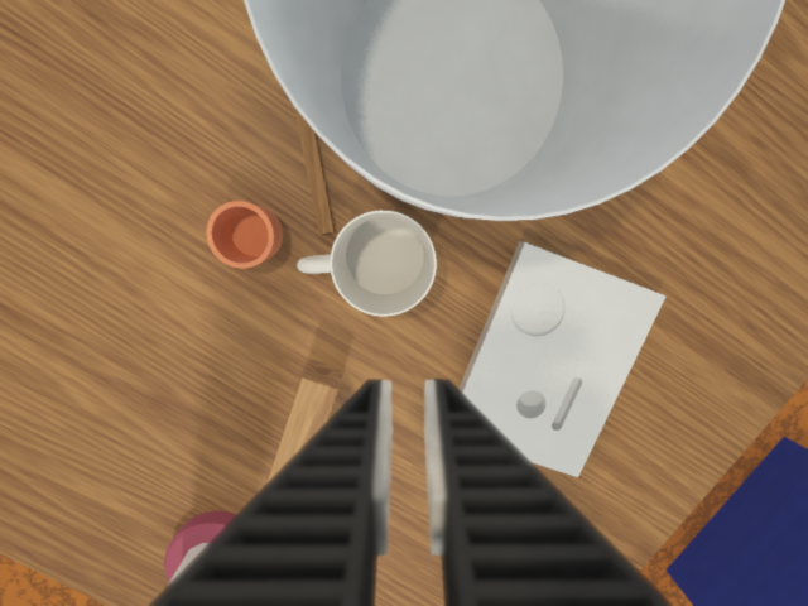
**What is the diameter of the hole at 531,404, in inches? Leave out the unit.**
1

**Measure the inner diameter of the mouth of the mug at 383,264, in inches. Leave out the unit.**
3

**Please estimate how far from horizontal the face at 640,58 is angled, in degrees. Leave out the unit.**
85

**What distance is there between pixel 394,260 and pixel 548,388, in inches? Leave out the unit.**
7

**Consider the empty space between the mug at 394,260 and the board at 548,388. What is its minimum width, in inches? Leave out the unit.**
3

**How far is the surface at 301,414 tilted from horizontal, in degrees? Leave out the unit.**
0

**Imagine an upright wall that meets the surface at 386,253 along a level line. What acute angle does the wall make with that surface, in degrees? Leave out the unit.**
90

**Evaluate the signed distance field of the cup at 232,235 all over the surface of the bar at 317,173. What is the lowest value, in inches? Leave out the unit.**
1

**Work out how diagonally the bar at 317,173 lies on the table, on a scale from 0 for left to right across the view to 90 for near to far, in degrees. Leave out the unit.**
81

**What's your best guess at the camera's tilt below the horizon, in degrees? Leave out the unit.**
79

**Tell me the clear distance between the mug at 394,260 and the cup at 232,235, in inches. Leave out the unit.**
1

